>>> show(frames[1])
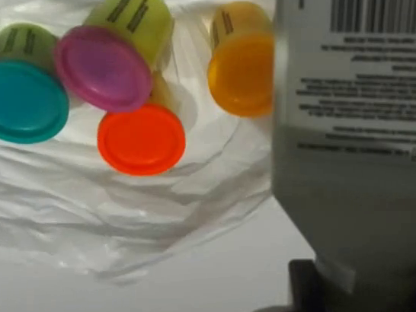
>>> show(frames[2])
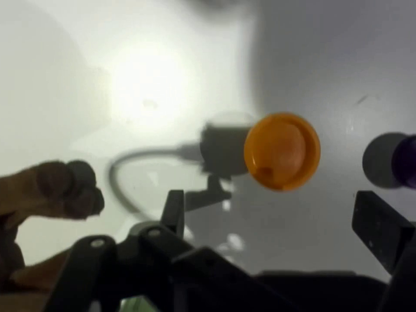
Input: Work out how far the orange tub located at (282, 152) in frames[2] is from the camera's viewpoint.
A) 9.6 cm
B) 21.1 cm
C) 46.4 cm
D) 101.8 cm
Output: B)
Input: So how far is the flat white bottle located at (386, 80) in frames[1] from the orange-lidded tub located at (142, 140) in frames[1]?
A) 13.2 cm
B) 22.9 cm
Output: B)
